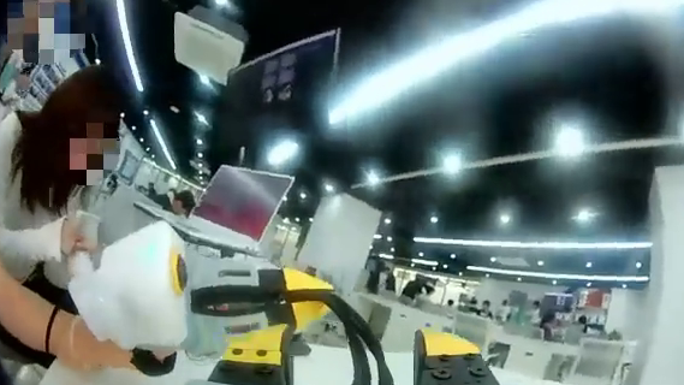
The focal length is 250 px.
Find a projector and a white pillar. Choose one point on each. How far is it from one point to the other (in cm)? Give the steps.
Projector: pixel (209, 43), depth ≈ 182.6 cm
White pillar: pixel (343, 227), depth ≈ 482.7 cm
Gap in the image plane ≈ 236.1 cm
Depth gap = 482.7 − 182.6 = 300.1 cm
Distance = √(gap in the image plane² + depth gap²) = √(236.1² + 300.1²) = 381.8 cm
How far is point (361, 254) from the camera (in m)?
4.60
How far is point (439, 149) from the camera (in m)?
3.33
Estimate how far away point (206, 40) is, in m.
1.78
